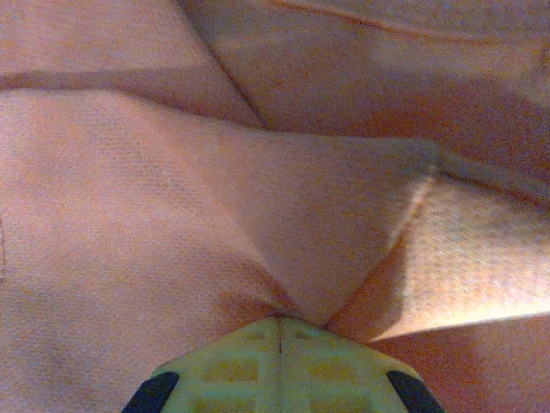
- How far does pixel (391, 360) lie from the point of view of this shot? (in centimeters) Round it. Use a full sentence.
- Pixel (391, 360) lies at roughly 7 centimeters from the camera.
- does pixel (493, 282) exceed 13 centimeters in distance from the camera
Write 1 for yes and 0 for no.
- 0
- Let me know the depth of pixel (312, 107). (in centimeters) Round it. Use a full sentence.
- The depth of pixel (312, 107) is 8 centimeters.
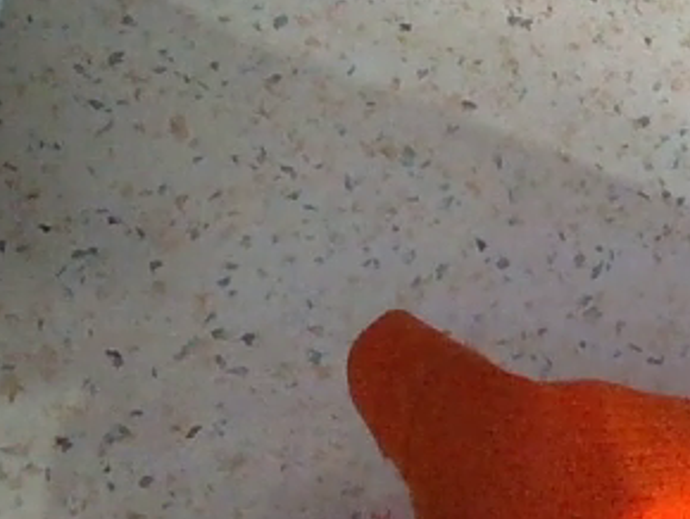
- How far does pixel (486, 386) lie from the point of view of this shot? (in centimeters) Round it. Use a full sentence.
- Pixel (486, 386) lies at roughly 9 centimeters from the camera.
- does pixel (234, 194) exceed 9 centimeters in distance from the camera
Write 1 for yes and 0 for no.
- 1
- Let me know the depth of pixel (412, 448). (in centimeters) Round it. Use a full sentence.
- The depth of pixel (412, 448) is 9 centimeters.
